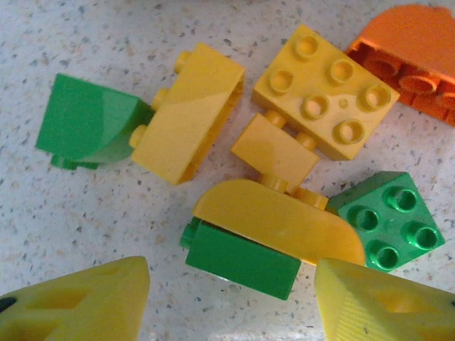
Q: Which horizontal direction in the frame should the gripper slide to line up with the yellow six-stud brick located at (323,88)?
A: right
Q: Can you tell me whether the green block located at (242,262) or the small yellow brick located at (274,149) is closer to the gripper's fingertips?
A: the green block
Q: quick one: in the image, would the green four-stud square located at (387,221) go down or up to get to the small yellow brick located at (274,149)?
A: up
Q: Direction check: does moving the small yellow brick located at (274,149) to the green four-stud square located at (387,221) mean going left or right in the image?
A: right
